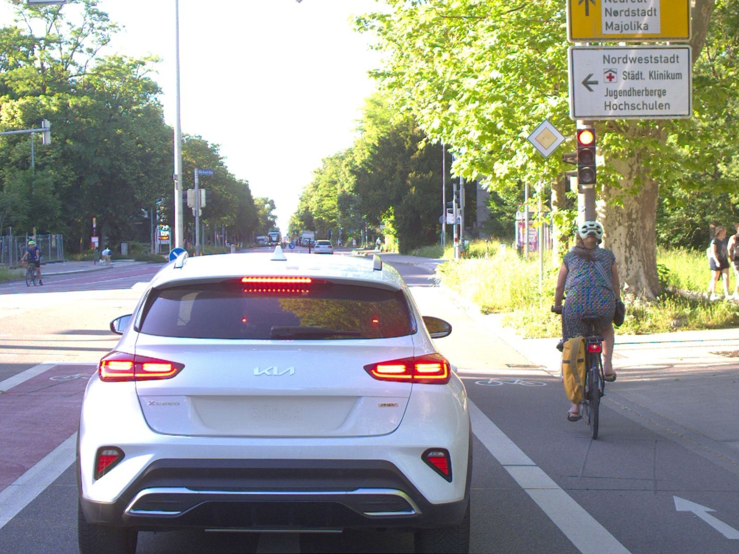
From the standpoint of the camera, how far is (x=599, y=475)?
1086cm

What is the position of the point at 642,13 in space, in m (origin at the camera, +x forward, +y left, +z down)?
(22.86, -3.94, -3.78)

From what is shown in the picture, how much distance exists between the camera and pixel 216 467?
6689 mm

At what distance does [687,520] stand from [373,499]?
3.05 meters

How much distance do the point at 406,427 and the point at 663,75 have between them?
55.8 ft

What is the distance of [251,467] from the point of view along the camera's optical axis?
21.9 feet

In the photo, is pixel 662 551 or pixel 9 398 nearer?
pixel 662 551

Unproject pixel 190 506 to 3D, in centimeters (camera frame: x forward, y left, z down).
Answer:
(667, 75, 96)

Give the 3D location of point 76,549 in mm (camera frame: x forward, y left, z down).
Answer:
(7027, 1303, 1205)

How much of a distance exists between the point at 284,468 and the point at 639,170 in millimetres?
20477

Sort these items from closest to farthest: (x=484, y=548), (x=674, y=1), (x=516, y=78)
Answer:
1. (x=484, y=548)
2. (x=674, y=1)
3. (x=516, y=78)

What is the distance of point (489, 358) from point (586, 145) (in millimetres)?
6825

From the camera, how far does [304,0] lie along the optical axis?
22.9 metres

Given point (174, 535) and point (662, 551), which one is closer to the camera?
point (174, 535)

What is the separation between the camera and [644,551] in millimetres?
8119

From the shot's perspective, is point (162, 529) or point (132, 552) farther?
point (132, 552)

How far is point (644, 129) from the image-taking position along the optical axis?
86.1 ft

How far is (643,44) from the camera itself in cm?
2308

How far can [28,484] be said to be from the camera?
398 inches

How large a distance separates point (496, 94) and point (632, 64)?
2737 mm

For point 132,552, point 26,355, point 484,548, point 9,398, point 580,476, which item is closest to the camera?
point 132,552

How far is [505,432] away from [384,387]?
652 centimetres

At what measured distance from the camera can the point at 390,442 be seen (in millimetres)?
6766
